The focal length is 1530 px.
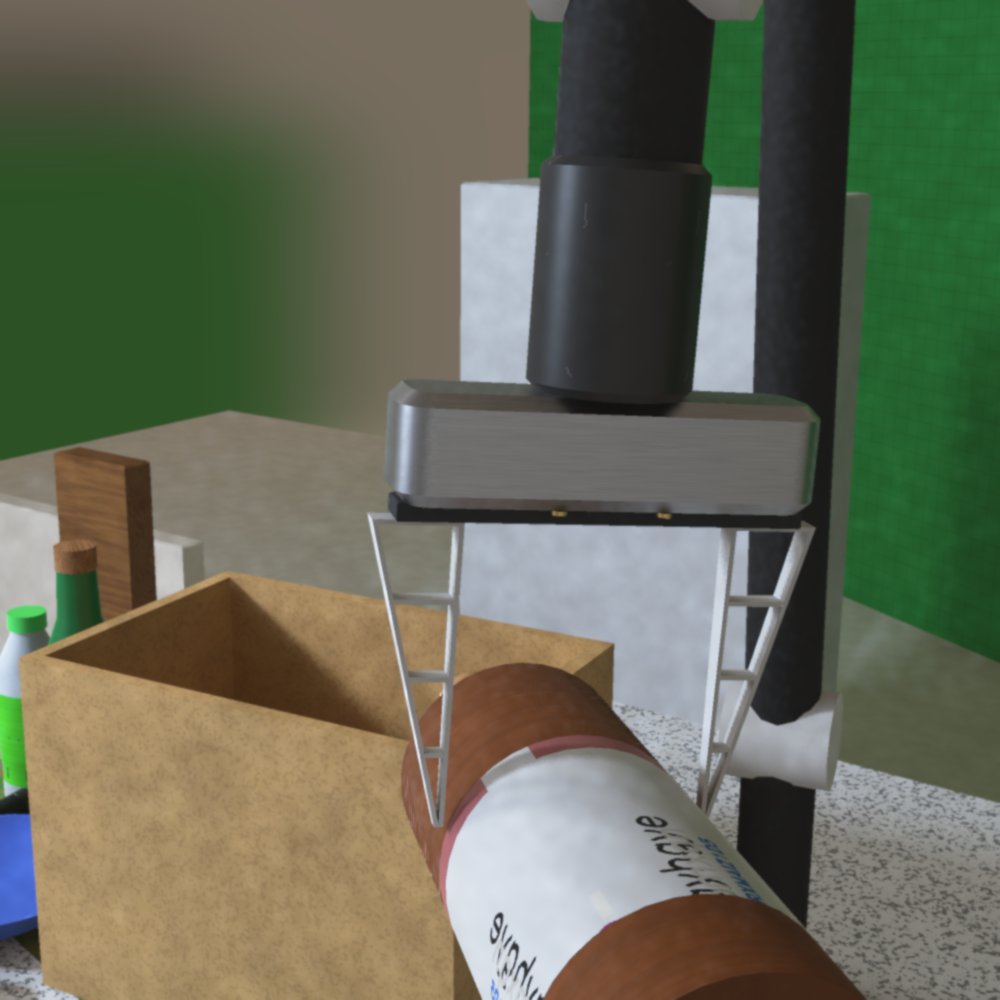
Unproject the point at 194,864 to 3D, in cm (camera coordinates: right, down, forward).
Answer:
(-17.6, 21.0, 88.1)

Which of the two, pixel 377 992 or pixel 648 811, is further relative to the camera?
pixel 377 992

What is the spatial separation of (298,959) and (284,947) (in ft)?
0.035

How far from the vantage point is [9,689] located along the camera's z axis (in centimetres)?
118.9

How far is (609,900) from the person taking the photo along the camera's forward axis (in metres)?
0.395

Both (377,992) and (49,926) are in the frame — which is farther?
(49,926)

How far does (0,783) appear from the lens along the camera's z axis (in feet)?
4.099

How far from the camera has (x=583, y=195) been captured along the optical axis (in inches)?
17.50

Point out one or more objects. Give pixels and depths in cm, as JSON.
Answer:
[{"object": "bottle", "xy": [592, 859], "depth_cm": 41.7}]

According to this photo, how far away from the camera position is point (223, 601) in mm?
1067

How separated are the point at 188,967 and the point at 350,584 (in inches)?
153.66

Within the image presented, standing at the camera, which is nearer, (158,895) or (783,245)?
(783,245)

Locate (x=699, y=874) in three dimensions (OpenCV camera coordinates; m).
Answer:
(0.052, 0.099, 0.402)

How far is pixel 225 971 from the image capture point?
0.888 m

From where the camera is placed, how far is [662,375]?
1.493ft

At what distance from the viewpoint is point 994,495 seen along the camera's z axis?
13.535 ft

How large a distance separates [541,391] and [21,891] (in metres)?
0.763

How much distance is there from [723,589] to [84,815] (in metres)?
0.551
